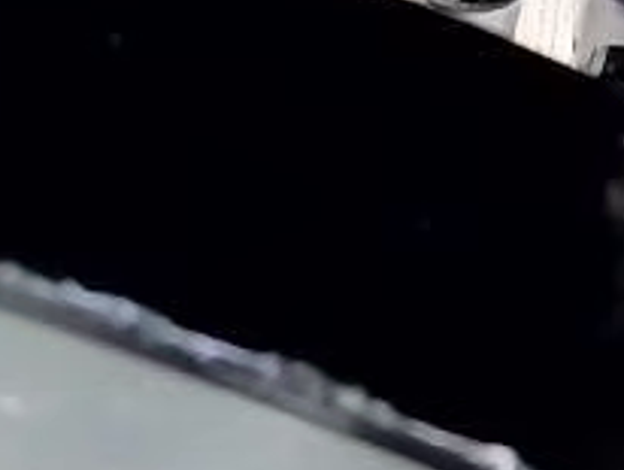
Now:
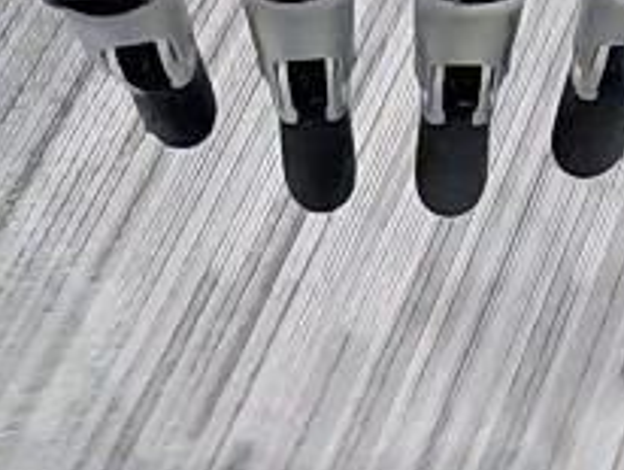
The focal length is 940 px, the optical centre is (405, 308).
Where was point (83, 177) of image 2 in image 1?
out of view
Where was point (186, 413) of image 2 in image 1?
out of view
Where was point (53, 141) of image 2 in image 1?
out of view
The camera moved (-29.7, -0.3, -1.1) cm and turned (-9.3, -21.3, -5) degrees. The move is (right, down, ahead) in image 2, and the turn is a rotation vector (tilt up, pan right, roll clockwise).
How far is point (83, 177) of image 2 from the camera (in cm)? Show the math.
In image 1: out of view, so can't triangulate
Estimated depth: about 58.5 cm
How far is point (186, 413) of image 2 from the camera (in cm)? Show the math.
In image 1: out of view, so can't triangulate
Estimated depth: about 56.9 cm
